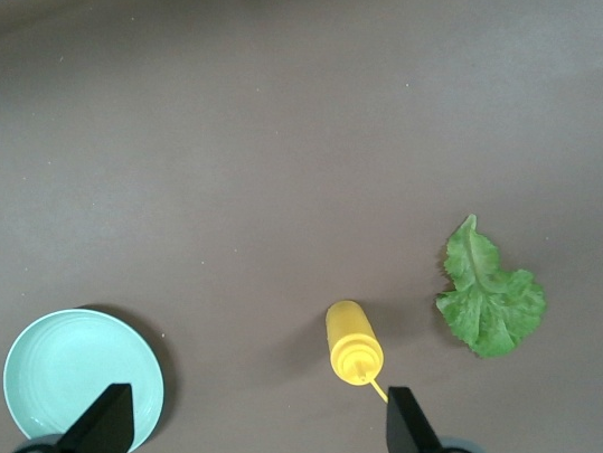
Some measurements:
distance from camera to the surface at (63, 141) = 0.513 m
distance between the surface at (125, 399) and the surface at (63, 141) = 0.464 m
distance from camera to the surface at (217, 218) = 0.518 m
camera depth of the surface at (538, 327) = 0.526 m
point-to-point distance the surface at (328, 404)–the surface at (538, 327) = 0.274 m
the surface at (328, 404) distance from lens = 0.536 m
